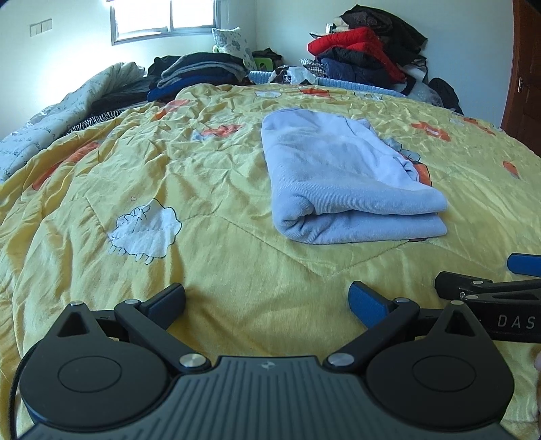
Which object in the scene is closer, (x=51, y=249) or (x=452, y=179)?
(x=51, y=249)

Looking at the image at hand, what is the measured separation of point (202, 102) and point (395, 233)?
0.49 metres

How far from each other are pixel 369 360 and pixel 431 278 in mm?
129

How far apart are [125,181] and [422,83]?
6.613 feet

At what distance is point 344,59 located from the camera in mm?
1348

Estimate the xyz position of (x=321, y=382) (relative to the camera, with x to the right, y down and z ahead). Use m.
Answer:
(0.013, 0.038, 0.051)

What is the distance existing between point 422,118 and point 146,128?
619 mm

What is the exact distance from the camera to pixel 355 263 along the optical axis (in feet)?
0.54

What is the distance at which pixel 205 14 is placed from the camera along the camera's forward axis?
5.822 feet

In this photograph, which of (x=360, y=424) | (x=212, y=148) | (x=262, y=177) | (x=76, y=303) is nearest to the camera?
(x=360, y=424)

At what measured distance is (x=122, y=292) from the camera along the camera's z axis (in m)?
0.14

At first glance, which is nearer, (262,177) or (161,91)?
(262,177)

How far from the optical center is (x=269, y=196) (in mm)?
225

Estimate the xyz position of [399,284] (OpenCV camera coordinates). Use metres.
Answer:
(0.089, 0.040, 0.151)

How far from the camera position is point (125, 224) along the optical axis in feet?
0.63

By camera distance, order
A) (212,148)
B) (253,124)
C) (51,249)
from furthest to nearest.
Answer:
1. (253,124)
2. (212,148)
3. (51,249)

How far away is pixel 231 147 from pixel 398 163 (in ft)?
0.66

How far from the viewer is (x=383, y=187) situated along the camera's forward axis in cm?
18.4

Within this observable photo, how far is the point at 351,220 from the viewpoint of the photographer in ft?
0.61

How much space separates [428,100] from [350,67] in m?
0.63

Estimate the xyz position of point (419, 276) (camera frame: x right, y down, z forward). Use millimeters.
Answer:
(108, 37, 155)

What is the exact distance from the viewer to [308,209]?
0.557 ft
